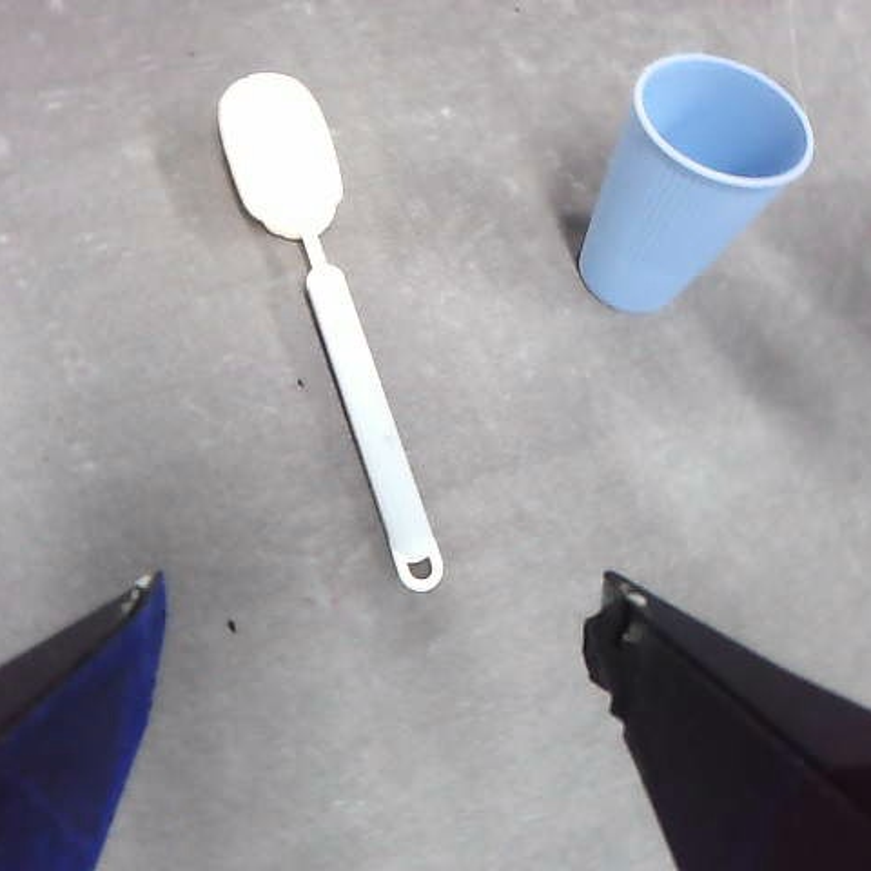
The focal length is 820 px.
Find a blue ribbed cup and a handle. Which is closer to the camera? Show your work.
Blue ribbed cup: at (714, 140), depth ≈ 40.7 cm
Handle: at (414, 548), depth ≈ 35.8 cm
Depths: 35.8 < 40.7
Answer: handle
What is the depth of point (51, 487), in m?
0.353
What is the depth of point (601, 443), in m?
0.402
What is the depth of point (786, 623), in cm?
36.9
